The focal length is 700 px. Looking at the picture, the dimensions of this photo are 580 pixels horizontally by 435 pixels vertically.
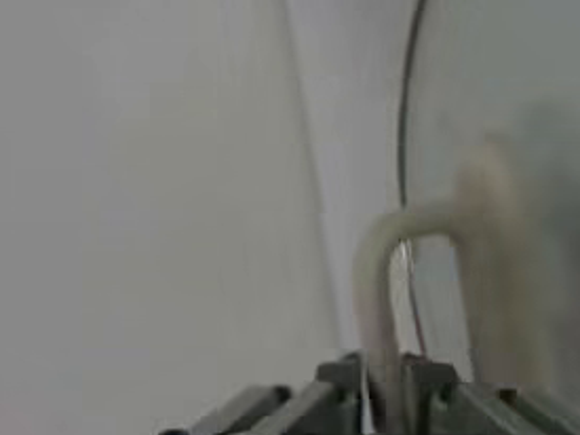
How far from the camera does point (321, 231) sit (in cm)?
54.7

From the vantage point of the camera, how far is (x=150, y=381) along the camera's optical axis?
21.39 inches

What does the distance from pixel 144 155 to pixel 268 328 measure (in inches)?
6.40

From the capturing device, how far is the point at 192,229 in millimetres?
537

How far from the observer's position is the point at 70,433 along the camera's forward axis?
21.22 inches

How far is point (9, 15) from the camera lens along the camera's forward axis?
1.663 feet

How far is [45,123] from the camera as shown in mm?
517

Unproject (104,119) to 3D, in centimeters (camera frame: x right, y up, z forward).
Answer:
(-13.4, 7.2, 52.1)

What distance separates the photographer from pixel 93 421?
1.774ft

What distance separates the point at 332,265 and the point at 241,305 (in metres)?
0.077

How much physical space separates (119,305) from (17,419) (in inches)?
4.34

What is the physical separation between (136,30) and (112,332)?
0.224 m

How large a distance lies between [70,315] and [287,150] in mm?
202

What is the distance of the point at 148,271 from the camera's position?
53.6cm

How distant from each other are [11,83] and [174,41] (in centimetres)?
11.8

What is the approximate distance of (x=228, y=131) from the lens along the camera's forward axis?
21.00 inches

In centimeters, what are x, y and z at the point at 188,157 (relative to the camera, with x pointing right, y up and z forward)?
(-7.5, 4.5, 53.1)

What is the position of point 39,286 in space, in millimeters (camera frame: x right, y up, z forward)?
(-182, -50, 526)
